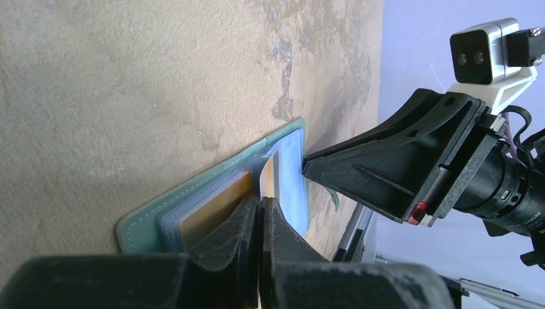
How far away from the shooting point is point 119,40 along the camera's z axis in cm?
9.1

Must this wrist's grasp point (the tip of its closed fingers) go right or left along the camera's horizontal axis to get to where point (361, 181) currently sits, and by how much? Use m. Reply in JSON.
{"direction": "right", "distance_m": 0.073}

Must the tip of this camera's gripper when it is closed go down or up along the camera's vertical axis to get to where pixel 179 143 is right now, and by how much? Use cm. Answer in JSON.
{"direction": "up", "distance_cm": 3.0}

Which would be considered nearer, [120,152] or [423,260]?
[120,152]

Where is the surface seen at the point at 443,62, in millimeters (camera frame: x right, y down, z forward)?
(283, -157, 463)

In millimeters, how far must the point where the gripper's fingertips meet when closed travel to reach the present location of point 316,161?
78

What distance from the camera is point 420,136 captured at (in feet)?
0.639

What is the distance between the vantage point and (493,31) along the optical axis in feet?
0.627

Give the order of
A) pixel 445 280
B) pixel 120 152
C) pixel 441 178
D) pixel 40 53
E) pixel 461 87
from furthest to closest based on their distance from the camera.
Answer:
pixel 445 280
pixel 461 87
pixel 441 178
pixel 120 152
pixel 40 53

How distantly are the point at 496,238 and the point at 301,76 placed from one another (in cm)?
61.2

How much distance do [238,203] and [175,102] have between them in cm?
6.9

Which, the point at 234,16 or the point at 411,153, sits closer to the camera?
the point at 234,16

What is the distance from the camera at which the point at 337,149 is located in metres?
0.223

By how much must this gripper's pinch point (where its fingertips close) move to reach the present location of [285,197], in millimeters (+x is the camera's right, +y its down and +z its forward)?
(14, 6, 58)

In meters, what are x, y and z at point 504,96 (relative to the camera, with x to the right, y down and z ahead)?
(0.161, -0.042, 0.194)

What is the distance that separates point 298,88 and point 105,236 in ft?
0.530

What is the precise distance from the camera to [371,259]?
67.7 centimetres

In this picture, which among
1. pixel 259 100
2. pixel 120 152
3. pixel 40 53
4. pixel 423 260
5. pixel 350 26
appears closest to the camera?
pixel 40 53

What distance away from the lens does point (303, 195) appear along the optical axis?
231 millimetres

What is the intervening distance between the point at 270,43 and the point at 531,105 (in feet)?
1.587

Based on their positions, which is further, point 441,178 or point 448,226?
point 448,226

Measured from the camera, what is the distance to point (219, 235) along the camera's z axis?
89mm

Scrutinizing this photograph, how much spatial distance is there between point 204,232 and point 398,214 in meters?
0.147

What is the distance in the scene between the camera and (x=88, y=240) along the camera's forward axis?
91 millimetres

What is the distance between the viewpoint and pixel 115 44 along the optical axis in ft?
0.295

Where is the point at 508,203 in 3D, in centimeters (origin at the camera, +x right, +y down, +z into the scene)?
(18.0, 3.7, 21.2)

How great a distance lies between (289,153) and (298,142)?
17 millimetres
